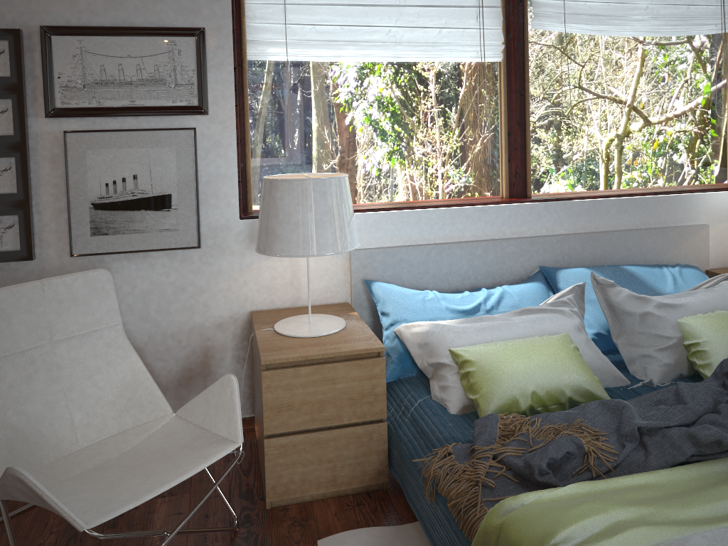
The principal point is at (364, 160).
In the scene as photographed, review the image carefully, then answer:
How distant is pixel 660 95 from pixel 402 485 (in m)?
2.36

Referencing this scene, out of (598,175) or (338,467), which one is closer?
(338,467)

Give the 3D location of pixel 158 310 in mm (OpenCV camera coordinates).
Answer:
(-854, 624, 2583)

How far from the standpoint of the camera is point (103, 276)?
2.23 meters

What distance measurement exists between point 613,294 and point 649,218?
76cm

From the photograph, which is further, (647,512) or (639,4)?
(639,4)

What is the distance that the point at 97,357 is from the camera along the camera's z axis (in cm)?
213

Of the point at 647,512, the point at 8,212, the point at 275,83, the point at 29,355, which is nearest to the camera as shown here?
the point at 647,512

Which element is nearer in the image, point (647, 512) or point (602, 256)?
point (647, 512)

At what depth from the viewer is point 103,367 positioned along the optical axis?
7.00 feet

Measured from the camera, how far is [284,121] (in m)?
2.82

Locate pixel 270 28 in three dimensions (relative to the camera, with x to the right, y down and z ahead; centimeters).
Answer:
(-41, -58, 275)

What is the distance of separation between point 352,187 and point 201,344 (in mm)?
953

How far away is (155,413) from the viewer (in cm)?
212

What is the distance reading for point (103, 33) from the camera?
96.7 inches

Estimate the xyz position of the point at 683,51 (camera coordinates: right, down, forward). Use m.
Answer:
(1.70, -0.58, 3.30)

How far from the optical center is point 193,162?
8.39 ft

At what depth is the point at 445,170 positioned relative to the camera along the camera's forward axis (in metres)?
3.01

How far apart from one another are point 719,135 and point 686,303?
1.31 metres

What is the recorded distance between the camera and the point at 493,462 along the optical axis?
1715 millimetres

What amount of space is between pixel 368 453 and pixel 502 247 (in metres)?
1.15

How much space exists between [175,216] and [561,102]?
1944 millimetres

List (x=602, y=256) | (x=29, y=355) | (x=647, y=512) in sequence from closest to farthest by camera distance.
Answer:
1. (x=647, y=512)
2. (x=29, y=355)
3. (x=602, y=256)
